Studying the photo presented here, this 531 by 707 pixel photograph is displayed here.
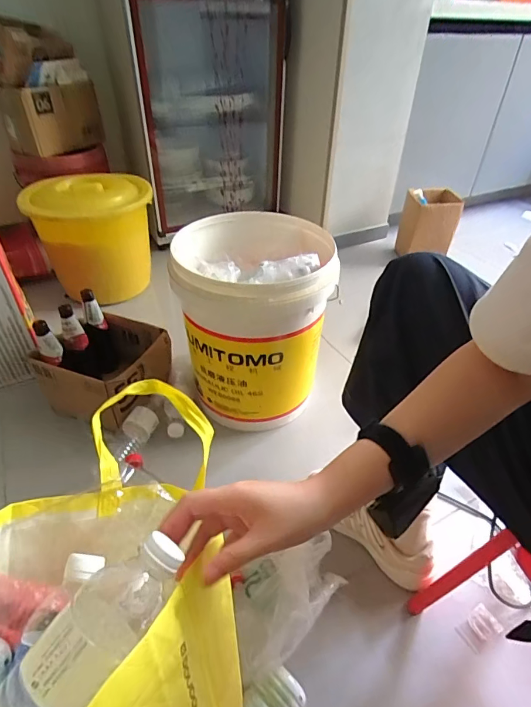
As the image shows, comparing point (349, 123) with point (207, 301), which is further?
point (349, 123)

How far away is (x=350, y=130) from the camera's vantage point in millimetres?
1198

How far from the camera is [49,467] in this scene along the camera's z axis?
864mm

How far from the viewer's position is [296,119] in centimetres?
139.2

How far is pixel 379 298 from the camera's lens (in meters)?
0.58

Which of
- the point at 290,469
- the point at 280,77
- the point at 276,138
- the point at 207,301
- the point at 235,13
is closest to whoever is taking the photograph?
the point at 207,301

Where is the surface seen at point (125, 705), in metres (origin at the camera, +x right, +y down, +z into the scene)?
(-0.084, 0.212, 0.247)

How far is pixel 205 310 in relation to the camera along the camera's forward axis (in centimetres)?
69.4

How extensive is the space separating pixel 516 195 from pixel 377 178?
0.73 meters

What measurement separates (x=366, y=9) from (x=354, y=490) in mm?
1241

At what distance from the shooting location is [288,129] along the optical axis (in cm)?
139.3

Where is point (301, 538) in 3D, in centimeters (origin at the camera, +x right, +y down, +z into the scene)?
(2.8, 14.6, 32.5)

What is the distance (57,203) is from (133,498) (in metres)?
0.84

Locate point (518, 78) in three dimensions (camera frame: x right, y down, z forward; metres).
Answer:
(0.859, -0.935, 1.398)

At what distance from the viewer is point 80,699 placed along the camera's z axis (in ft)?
0.84

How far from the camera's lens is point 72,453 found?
88.4 cm

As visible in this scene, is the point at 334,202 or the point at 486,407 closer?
the point at 486,407

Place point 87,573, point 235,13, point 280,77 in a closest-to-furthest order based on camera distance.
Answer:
1. point 87,573
2. point 235,13
3. point 280,77

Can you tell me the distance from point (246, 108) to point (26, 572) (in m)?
1.28

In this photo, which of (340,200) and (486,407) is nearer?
(486,407)

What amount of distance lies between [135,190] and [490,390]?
100.9cm

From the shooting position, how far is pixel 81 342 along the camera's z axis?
2.901 ft

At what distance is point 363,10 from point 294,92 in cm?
31.0
